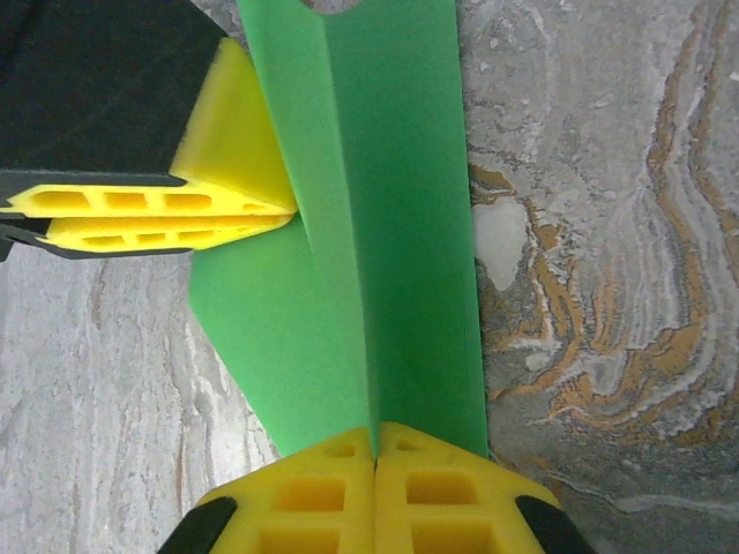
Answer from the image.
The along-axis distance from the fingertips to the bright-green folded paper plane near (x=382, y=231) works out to 40 millimeters.
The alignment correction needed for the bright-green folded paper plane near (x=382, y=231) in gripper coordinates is 2 millimeters to the right and 33 millimeters up.
